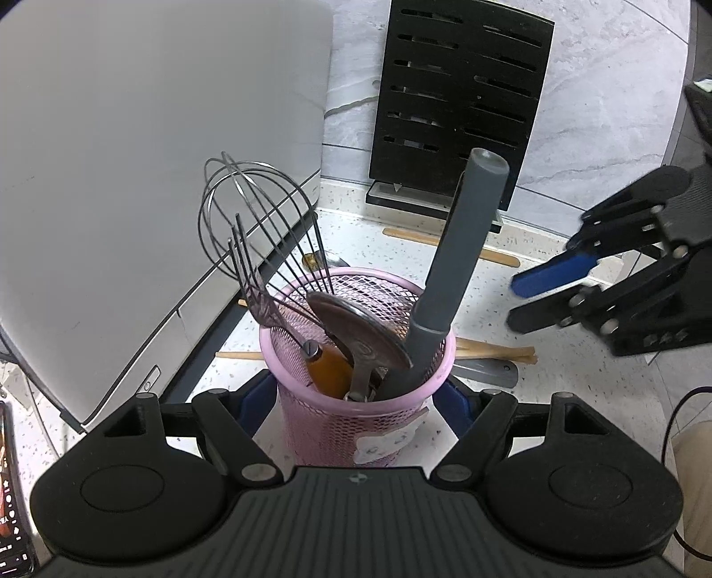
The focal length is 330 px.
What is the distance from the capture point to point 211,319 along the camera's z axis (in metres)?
0.235

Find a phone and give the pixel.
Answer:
(14, 498)

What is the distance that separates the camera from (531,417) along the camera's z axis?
0.268 ft

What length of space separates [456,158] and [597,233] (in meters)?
0.198

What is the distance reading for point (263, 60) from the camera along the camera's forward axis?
0.192 m

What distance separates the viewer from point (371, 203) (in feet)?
1.220

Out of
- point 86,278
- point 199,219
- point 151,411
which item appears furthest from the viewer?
point 199,219

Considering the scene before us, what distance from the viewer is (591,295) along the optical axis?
13.2 centimetres

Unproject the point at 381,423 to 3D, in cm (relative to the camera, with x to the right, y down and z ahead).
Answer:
(1.1, 4.8, 11.7)

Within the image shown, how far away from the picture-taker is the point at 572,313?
0.145 m

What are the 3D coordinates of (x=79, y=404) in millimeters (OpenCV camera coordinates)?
(-133, 54, 114)

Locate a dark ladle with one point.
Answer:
(360,333)

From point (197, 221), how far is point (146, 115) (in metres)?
0.081

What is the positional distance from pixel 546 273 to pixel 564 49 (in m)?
0.292

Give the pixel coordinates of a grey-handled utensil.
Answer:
(463, 257)

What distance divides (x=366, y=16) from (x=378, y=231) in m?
0.269

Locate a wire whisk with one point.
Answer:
[258,231]

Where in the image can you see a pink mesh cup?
(356, 427)

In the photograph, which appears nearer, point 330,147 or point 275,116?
point 275,116

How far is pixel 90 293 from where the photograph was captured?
0.116 meters

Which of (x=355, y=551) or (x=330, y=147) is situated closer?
(x=355, y=551)

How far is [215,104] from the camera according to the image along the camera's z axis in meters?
0.163
